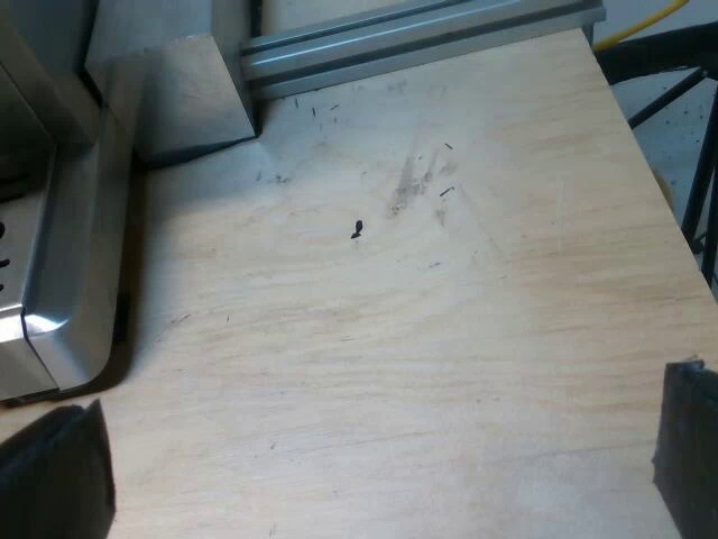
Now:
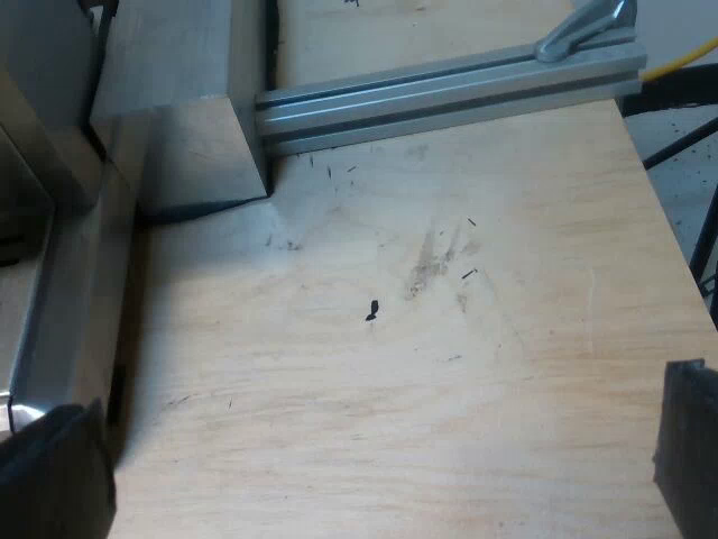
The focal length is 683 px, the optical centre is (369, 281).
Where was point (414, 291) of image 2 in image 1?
[395, 210]
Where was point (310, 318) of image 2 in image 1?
[299, 240]
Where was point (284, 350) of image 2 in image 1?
[276, 270]
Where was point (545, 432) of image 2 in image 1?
[518, 322]
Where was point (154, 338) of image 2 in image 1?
[155, 267]
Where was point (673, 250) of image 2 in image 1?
[636, 158]
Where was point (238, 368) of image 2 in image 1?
[234, 288]
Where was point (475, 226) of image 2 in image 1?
[451, 149]
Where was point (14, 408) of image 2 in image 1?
[26, 318]
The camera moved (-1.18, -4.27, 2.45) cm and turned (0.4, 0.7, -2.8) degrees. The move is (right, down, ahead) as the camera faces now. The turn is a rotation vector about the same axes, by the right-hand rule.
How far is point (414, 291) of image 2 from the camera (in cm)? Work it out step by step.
Match in image 1: (395, 210)
Lens distortion: small
Without the rotation = (395, 210) rotated by (-0.4, -0.7, 2.8) degrees = (390, 216)
Disparity in y = 216 - 291 = -75 px
Pixels from centre = 216 - 281 = -65 px
Depth = (focal length * move down - pixels from centre * move ahead) / disparity = (683 * (-4.27) - (-65) * 2.45) / (-75) = (-2916.41 - (-159.25)) / (-75) = -2757.16 / (-75) = 36.8 cm
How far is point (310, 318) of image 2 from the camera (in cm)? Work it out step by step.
Match in image 1: (299, 240)
Lens distortion: small
Without the rotation = (299, 240) rotated by (-0.4, -0.7, 2.8) degrees = (293, 241)
Disparity in y = 241 - 318 = -77 px
Pixels from centre = 241 - 281 = -40 px
Depth = (focal length * move down - pixels from centre * move ahead) / disparity = (683 * (-4.27) - (-40) * 2.45) / (-77) = (-2916.41 - (-98)) / (-77) = -2818.41 / (-77) = 36.6 cm
